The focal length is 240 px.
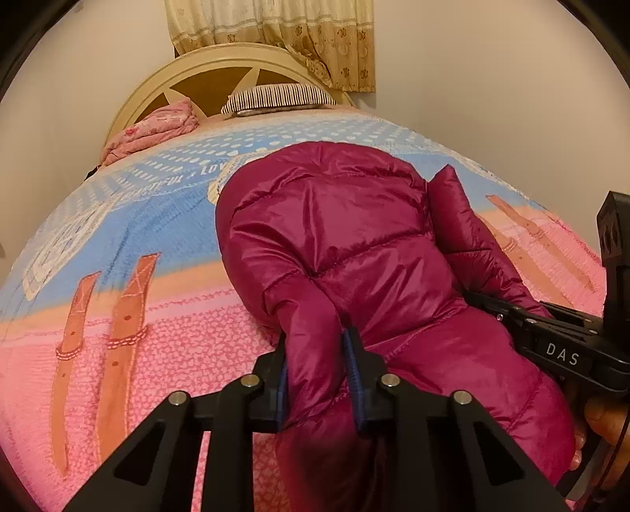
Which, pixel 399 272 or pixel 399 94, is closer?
pixel 399 272

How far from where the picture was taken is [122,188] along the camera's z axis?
1.584 ft

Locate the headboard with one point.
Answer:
[221, 75]

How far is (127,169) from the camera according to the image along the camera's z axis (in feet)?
2.06

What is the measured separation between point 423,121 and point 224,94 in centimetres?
156.6

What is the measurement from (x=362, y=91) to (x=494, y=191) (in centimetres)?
156.6

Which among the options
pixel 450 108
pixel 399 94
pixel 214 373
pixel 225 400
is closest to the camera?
pixel 225 400

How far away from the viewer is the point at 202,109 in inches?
48.59

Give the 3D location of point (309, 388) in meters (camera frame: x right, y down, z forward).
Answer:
(-0.003, 0.046, 0.087)

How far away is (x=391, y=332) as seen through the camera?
12.4 centimetres

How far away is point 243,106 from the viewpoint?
1.08 metres

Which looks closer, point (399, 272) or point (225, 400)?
point (225, 400)

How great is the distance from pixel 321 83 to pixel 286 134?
1.10 meters

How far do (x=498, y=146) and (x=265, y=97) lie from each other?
1.40m

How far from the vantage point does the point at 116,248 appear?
277mm

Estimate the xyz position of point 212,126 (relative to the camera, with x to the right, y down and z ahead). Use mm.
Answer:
(-536, -744, 1004)

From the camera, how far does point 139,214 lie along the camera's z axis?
0.34 meters

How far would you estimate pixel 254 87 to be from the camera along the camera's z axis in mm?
1102
